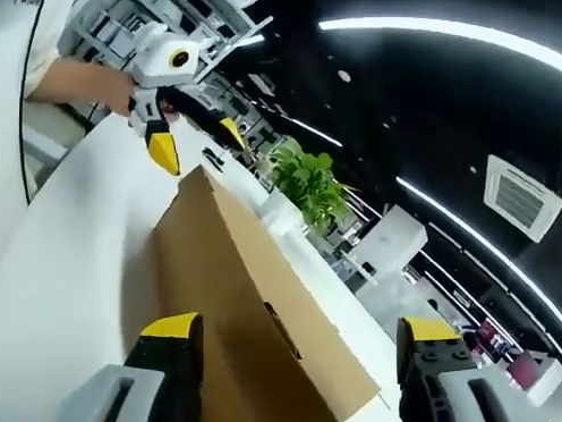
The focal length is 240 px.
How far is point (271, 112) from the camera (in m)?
5.30
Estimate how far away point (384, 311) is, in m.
1.05
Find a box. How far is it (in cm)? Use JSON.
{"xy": [284, 380], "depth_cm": 9.8}
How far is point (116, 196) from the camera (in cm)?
25.8
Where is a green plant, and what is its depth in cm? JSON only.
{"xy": [304, 178], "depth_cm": 78.5}
